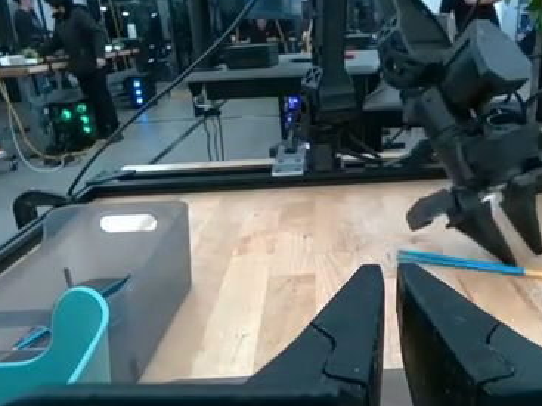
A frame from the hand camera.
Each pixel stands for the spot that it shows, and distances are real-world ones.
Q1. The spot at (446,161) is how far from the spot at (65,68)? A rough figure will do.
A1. 179 in or so.

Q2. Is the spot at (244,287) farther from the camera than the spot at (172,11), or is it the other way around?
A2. The spot at (172,11), I'd say.

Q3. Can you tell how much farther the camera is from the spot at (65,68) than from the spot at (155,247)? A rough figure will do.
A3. That's about 159 in.

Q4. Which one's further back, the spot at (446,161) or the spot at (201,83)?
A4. The spot at (201,83) is deeper.

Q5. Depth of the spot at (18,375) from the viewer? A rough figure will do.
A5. Its depth is about 11 in.

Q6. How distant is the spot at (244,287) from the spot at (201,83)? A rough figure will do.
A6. 31 in or so.

